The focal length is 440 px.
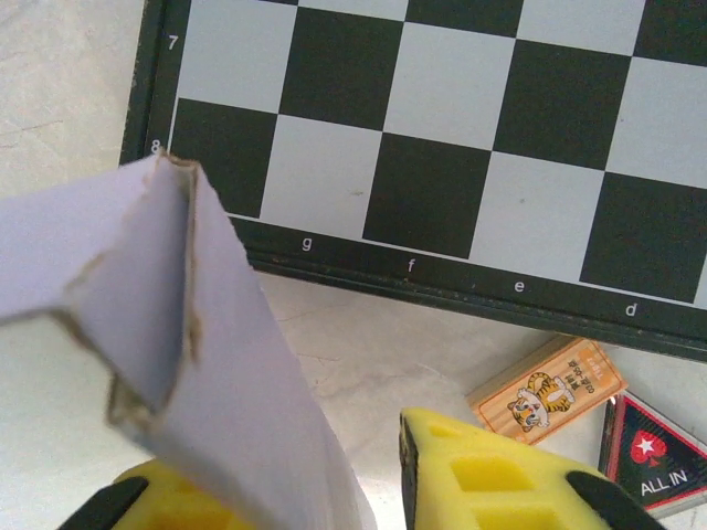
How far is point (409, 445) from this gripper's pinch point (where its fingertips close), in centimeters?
1.8

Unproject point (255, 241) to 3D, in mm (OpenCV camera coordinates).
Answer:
(-35, -10, 165)

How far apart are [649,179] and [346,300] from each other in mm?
128

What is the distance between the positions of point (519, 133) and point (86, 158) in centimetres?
19.9

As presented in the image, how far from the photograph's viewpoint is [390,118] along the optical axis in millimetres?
157

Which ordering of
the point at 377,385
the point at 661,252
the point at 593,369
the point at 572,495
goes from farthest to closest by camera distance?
1. the point at 377,385
2. the point at 593,369
3. the point at 661,252
4. the point at 572,495

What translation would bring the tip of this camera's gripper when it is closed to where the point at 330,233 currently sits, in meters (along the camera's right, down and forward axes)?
(-0.008, -0.047, 0.069)

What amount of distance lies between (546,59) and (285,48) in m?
0.093

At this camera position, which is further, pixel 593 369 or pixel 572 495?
pixel 593 369

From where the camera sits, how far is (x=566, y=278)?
154 mm

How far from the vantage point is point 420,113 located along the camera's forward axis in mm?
156

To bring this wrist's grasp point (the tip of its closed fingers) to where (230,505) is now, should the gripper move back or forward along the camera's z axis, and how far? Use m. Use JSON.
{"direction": "back", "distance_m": 0.037}

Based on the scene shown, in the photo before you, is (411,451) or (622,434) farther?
(622,434)

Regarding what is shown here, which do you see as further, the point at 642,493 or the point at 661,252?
the point at 642,493

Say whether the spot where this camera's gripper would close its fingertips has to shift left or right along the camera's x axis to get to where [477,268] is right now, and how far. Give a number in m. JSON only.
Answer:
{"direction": "right", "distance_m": 0.045}

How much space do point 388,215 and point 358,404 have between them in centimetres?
9.7

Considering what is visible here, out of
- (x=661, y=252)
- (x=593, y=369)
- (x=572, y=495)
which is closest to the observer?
(x=572, y=495)

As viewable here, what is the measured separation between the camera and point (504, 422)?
186mm

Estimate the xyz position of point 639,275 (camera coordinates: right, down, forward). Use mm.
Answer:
(103, 3, 152)

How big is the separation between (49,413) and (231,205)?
0.159 m

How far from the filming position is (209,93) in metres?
0.163

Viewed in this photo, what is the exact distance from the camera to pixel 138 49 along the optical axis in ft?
0.535

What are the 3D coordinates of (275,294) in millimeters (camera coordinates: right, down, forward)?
(-35, 13, 207)

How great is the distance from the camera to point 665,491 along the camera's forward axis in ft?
0.614

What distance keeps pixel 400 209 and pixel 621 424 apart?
138mm

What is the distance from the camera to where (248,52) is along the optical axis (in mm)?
161

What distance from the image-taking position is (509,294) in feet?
0.515
